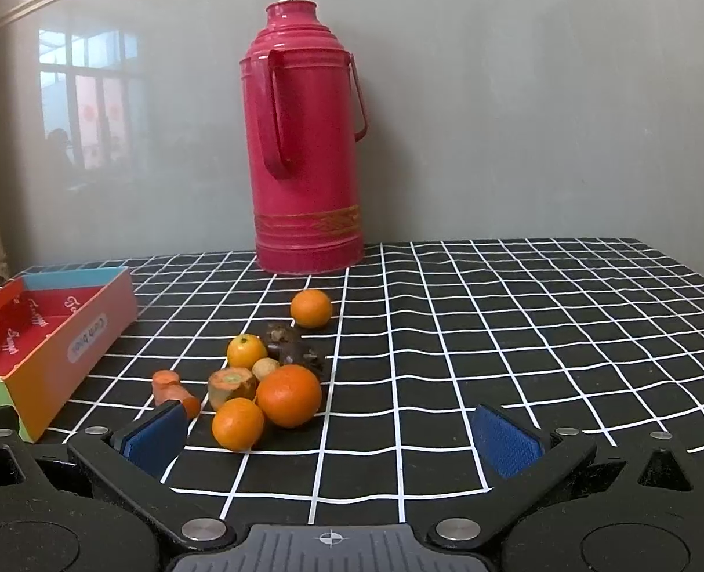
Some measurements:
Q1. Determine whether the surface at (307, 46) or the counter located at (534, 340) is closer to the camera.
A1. The counter located at (534, 340).

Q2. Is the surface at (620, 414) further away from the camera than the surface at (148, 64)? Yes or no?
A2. No.

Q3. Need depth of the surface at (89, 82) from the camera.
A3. Roughly 581 mm from the viewpoint.

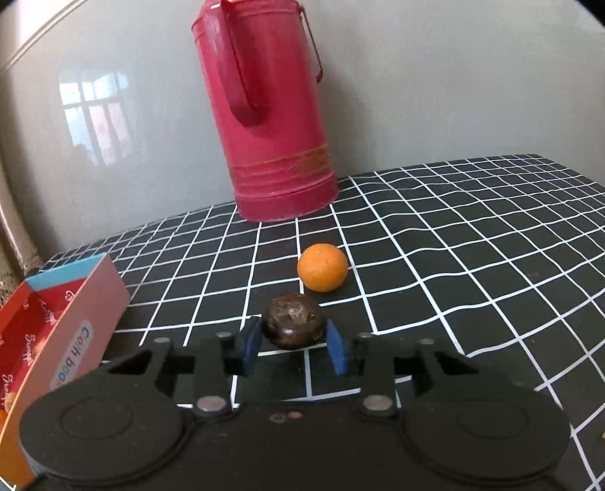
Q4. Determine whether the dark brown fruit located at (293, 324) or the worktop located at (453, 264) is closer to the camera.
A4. The dark brown fruit.

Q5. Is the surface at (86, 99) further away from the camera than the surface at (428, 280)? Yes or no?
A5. Yes.

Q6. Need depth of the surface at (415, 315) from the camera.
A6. Roughly 169 mm from the viewpoint.

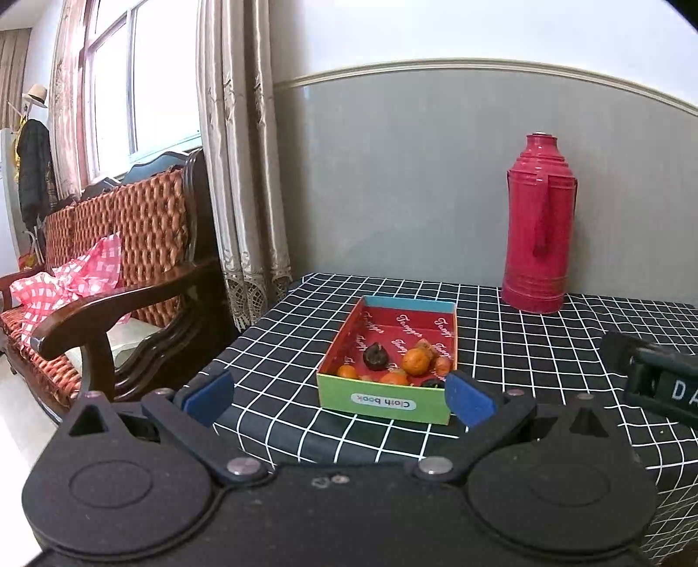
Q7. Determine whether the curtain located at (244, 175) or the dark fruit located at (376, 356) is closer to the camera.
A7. The dark fruit.

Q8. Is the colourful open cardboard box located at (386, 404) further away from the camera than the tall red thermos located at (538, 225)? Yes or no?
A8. No.

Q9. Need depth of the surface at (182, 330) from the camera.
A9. Roughly 812 mm from the viewpoint.

